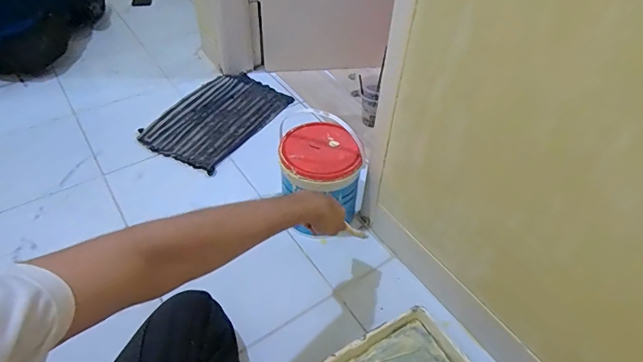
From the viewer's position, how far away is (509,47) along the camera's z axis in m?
0.513

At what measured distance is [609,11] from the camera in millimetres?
410

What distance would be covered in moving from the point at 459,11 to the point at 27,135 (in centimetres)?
120.3

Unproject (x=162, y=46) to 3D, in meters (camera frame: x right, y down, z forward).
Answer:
(-0.648, -0.546, 1.716)

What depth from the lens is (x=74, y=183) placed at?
1036 millimetres

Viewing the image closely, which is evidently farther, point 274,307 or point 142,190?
point 142,190

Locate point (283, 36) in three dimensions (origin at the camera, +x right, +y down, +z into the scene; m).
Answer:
(-0.125, -0.472, 1.376)

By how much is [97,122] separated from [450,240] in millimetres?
1020

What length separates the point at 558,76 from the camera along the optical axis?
0.484 meters

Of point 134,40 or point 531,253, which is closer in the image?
point 531,253

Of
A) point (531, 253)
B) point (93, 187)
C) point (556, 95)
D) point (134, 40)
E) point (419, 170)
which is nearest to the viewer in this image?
point (556, 95)

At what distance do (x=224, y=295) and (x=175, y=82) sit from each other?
80.6cm

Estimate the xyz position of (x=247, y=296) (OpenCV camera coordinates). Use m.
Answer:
(-0.144, 0.226, 0.826)

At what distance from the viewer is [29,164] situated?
48.27 inches

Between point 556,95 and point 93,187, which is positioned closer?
point 556,95

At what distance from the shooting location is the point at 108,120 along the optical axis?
1218 millimetres

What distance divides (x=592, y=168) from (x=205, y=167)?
86.1 centimetres

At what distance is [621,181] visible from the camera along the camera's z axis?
0.470m

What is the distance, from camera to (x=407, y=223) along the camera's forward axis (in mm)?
849

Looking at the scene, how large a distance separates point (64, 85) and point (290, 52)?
0.710m

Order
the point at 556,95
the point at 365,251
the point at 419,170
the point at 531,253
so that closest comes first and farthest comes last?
the point at 556,95 → the point at 531,253 → the point at 419,170 → the point at 365,251

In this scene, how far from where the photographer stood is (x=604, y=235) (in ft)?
1.667

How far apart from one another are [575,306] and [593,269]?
0.069 meters
